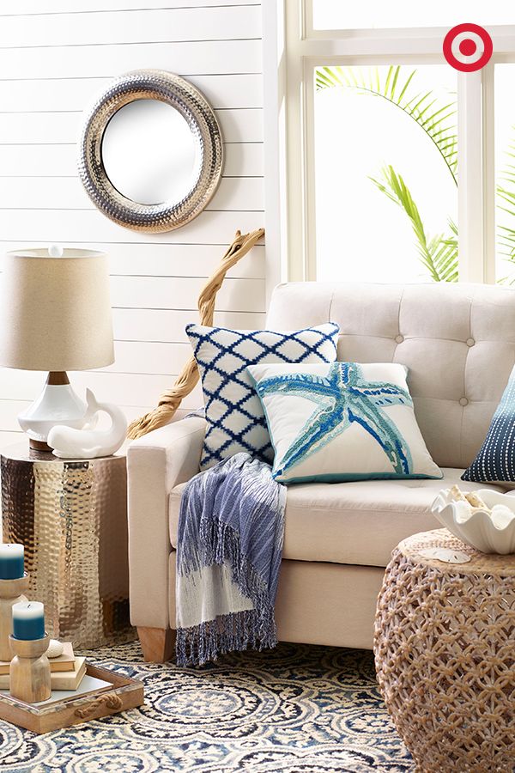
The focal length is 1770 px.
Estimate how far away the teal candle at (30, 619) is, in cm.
381.6
